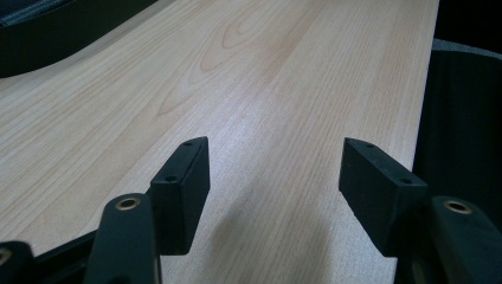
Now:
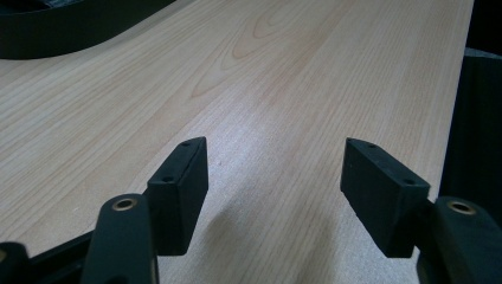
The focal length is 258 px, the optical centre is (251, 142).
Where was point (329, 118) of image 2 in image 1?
[299, 131]
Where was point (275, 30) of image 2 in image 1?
[244, 39]
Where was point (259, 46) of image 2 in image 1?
[228, 57]
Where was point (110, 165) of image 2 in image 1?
[72, 194]
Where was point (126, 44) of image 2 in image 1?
[89, 60]
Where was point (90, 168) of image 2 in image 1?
[50, 199]
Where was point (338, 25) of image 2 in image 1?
[307, 31]
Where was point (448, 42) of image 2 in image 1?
[414, 45]
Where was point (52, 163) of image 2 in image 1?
[7, 197]
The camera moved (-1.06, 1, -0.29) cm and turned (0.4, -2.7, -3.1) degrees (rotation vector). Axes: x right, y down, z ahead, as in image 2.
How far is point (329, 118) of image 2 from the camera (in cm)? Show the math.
Same point in image 1: (299, 131)
Lens distortion: small
Without the rotation = (299, 131) rotated by (-0.4, 2.7, 3.1) degrees = (312, 136)
Shift in y = 136 − 118 = 18 px
Pixels from centre = 136 − 142 = -6 px
Depth = (focal length × move down − pixels from centre × move ahead) / shift = (258 × 1 − (-6) × (-0.29)) / 18 = (258 − 1.74) / 18 = 256.26 / 18 = 14.2 cm
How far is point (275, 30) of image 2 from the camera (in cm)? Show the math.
Same point in image 1: (244, 39)
Lens distortion: small
Without the rotation = (244, 39) rotated by (-0.4, 2.7, 3.1) degrees = (262, 41)
Shift in x = 262 − 275 = -13 px
Pixels from centre = 262 − 251 = 11 px
Depth = (focal length × move right − pixels from centre × move ahead) / shift = (258 × (-1.06) − 11 × (-0.29)) / (-13) = (-273.48 − (-3.19)) / (-13) = -270.29 / (-13) = 20.8 cm
